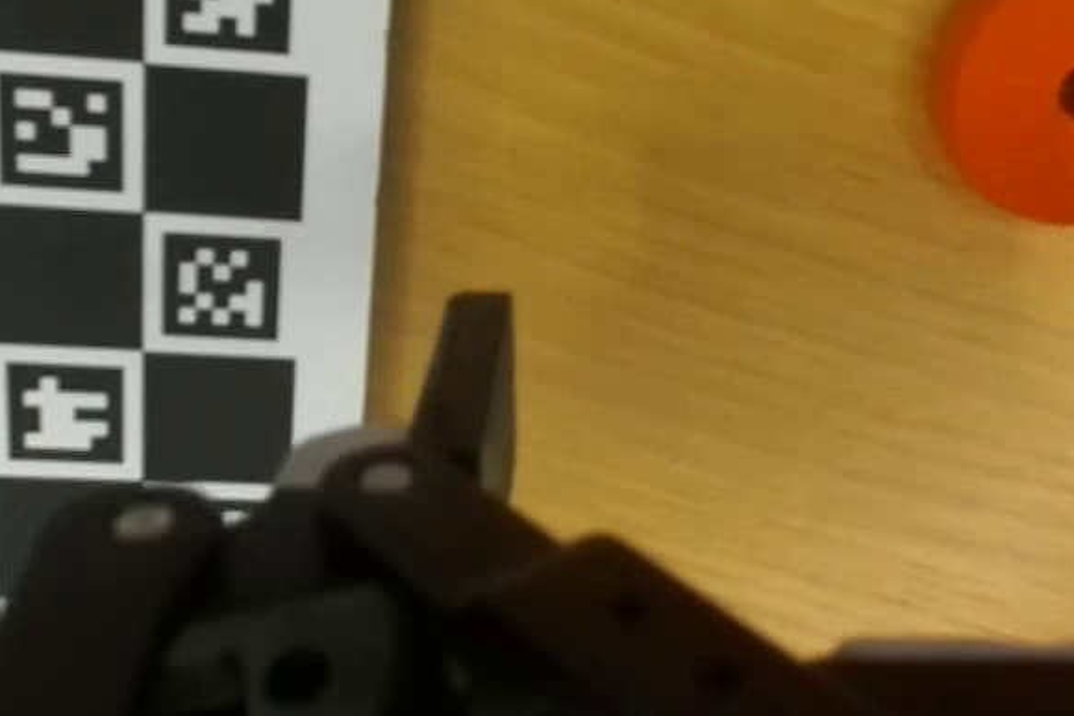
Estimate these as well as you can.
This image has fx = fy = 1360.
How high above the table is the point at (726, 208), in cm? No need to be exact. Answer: Measured up from the table, the point at (726, 208) is at 0 cm.
